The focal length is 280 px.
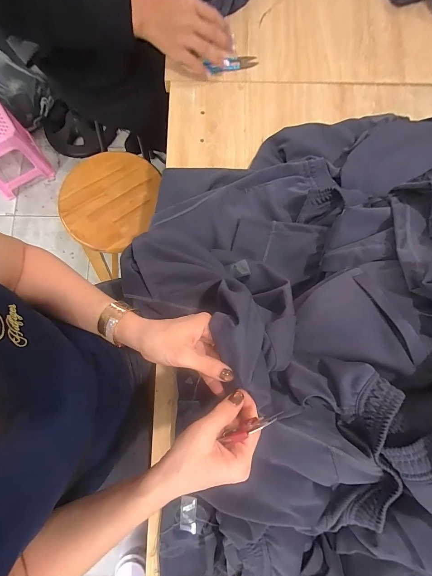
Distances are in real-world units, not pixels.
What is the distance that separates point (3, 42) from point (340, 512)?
1.04 metres

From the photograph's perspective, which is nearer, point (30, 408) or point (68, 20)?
point (30, 408)

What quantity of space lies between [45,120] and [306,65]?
132.3 centimetres

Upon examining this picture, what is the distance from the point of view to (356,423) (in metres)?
0.31

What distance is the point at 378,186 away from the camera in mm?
473

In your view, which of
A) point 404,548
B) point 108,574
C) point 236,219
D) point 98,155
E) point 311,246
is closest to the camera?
point 404,548

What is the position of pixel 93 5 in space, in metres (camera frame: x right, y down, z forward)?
(-0.230, -0.512, 0.559)

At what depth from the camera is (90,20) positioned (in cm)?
57.5

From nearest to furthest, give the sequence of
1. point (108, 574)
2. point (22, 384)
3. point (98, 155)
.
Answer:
point (22, 384), point (98, 155), point (108, 574)

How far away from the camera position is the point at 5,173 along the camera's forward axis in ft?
4.54

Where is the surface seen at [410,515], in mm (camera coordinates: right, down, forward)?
(218, 258, 295)

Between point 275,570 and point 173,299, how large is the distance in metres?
0.38

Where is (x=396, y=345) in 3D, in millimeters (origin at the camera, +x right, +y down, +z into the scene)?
(202, 69, 319)

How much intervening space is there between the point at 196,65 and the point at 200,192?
0.987ft

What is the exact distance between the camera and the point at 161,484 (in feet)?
0.77

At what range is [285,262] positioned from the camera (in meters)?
0.48

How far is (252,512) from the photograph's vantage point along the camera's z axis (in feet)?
0.99

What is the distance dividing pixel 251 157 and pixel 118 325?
1.517 ft

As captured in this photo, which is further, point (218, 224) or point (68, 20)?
point (68, 20)

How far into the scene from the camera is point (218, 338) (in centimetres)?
28.6

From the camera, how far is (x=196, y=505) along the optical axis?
0.39 metres

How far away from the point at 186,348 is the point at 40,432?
151mm

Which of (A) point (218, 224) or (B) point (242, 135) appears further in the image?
(B) point (242, 135)
